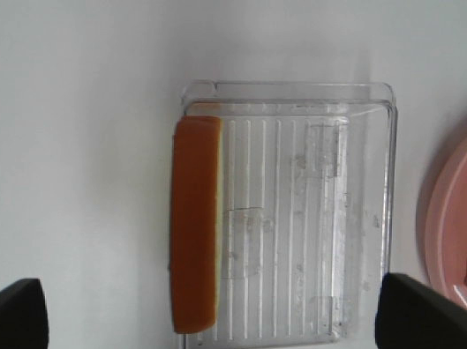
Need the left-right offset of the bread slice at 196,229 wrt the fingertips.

left: 0.5 cm

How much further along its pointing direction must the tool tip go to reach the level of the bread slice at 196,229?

about 5.4 cm

